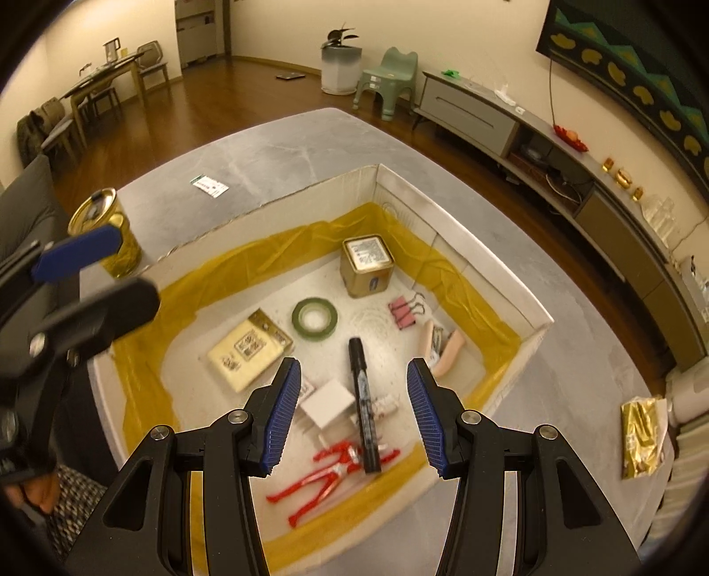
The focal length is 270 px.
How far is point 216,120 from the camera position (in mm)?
1545

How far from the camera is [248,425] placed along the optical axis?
0.072 meters

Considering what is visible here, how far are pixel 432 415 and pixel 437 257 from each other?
0.645 ft

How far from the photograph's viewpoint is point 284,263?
0.906 ft

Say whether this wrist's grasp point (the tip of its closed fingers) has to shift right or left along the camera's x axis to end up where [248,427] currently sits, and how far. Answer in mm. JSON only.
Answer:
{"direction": "left", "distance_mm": 32}

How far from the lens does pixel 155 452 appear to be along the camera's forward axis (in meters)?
0.053

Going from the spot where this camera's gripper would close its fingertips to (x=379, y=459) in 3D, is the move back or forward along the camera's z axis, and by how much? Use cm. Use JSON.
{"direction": "forward", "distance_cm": 6.8}

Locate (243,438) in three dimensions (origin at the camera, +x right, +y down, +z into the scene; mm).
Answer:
(-33, 44, 70)

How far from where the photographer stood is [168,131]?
150.4 cm

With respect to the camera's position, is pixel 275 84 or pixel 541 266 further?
pixel 275 84

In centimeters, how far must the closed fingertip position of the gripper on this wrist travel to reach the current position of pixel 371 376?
14.2

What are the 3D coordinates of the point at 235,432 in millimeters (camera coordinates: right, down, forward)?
(-34, 41, 68)

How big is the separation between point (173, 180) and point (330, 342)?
1.451 ft

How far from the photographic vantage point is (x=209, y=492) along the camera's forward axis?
0.150ft

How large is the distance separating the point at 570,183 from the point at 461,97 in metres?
0.780

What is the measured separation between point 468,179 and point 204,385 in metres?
1.507

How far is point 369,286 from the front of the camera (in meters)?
0.294

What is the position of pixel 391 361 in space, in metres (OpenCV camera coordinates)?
(0.042, 0.069, 0.272)

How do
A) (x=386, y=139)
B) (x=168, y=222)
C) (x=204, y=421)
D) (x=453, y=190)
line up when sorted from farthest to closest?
1. (x=386, y=139)
2. (x=453, y=190)
3. (x=168, y=222)
4. (x=204, y=421)

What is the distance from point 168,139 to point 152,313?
7.083 ft

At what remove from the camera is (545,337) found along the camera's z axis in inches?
11.91

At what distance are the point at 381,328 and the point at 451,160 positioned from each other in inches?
58.22

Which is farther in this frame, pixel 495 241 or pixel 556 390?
pixel 495 241

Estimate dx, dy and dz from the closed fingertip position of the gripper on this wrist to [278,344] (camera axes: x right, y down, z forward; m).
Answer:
(-0.068, 0.011, 0.116)

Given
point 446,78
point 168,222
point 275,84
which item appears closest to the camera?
point 168,222

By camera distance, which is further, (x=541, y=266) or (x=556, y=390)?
(x=541, y=266)

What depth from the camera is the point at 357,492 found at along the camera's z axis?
18.7 centimetres
